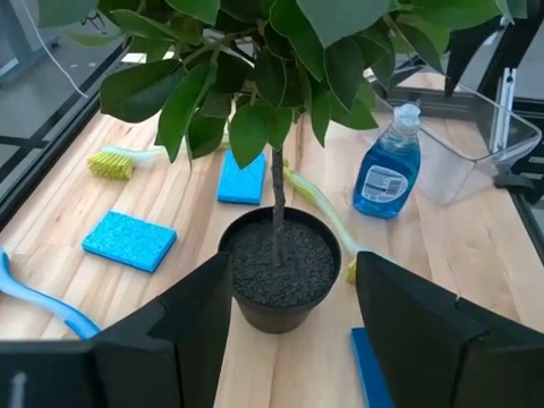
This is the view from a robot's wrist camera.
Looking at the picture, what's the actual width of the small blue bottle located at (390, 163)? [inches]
approximately 2.6 inches
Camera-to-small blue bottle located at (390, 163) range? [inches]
approximately 18.1 inches
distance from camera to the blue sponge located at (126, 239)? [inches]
approximately 18.5 inches
